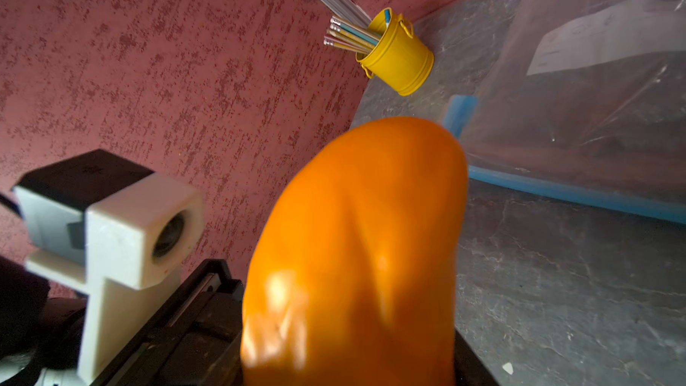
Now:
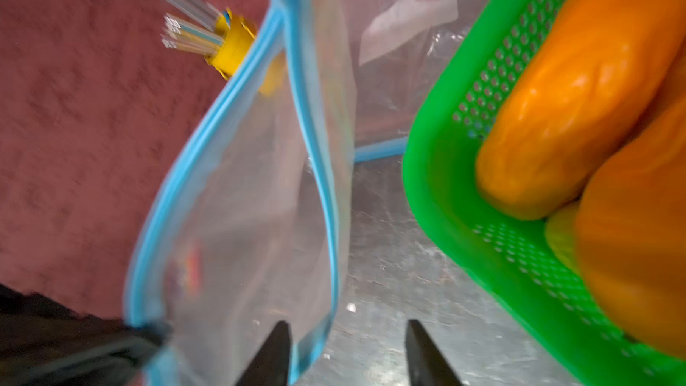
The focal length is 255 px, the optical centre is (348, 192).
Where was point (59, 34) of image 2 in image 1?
[243, 34]
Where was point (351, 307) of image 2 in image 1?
[508, 368]
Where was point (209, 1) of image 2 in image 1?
[358, 2]
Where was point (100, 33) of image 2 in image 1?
[270, 32]
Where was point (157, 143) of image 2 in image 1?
[294, 132]
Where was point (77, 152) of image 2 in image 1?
[239, 133]
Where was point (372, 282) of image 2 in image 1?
[547, 348]
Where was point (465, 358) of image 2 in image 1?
out of view
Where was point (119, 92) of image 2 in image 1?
[275, 84]
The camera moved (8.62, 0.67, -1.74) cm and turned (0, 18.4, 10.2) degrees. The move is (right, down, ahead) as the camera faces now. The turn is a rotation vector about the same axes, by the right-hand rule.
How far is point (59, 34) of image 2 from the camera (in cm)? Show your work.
In image 1: (243, 34)
Lens distortion: small, but non-square pixels can throw off triangulation
Depth ≈ 47.8 cm
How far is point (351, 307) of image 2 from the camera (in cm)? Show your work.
In image 1: (508, 368)
Lens distortion: small, but non-square pixels can throw off triangulation
Depth ≈ 29.1 cm
